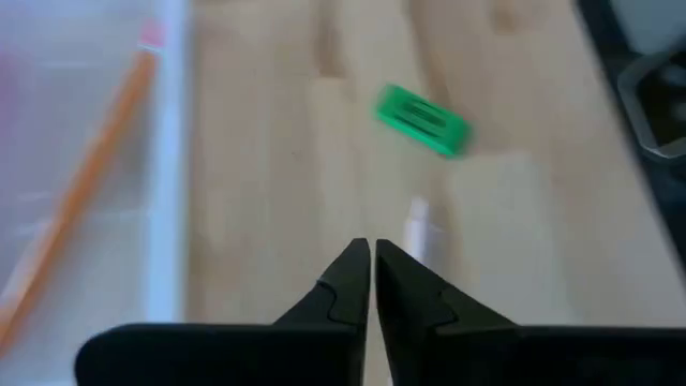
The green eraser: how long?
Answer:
1.9 in.
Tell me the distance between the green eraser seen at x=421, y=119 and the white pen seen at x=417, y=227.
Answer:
2.0 in.
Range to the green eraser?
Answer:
6.5 in.
